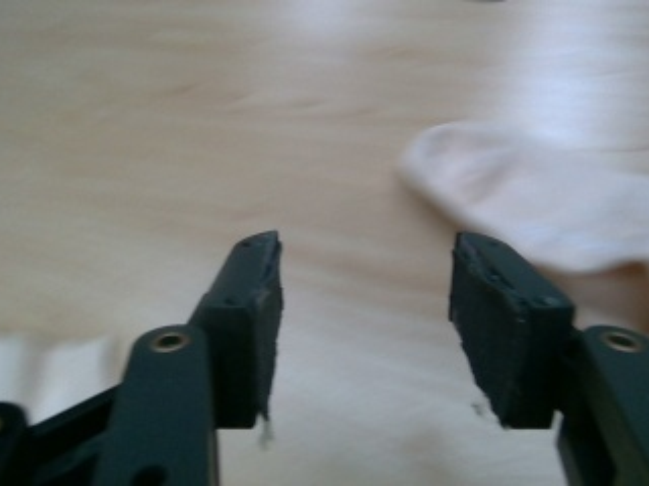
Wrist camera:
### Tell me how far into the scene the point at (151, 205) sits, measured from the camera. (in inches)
9 inches

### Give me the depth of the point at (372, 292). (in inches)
7 inches

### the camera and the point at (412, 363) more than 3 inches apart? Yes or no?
Yes

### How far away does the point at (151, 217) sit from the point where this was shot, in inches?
9 inches

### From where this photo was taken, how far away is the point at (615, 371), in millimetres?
60 millimetres

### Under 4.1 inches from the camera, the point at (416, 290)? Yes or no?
No

